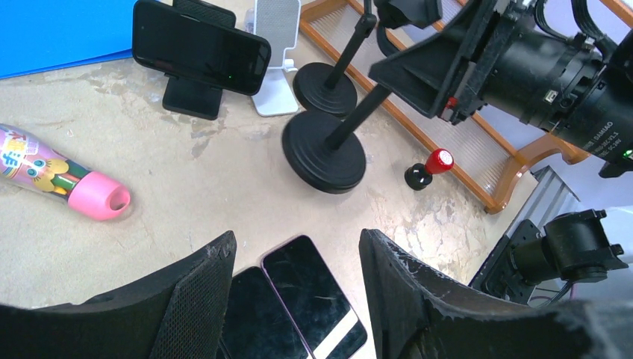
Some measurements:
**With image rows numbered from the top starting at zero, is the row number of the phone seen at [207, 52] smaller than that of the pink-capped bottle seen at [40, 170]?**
Yes

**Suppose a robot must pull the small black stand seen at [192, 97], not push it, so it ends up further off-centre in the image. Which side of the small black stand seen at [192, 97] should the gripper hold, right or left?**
Left

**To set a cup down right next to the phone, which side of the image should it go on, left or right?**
Left

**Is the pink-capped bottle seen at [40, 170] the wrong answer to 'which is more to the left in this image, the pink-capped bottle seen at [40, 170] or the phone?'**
No

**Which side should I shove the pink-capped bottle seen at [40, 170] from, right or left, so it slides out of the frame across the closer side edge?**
Right

